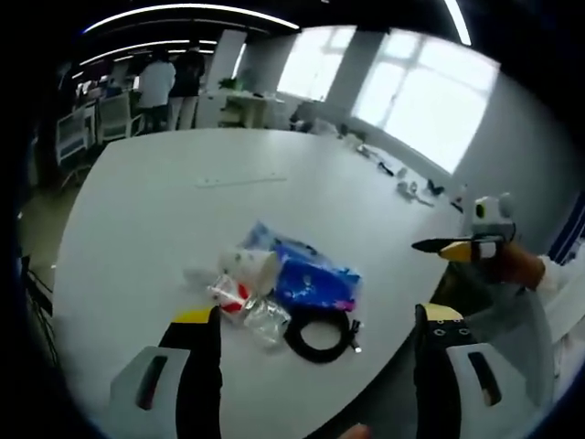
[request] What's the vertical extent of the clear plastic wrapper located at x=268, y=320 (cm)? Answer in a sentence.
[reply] It stands 4.7cm high.
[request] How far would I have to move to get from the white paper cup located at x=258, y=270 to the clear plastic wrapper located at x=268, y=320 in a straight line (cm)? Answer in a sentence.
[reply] I'd say 7.5cm.
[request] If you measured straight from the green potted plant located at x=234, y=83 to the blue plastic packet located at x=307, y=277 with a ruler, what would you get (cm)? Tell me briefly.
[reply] About 362.7cm, straight-line.
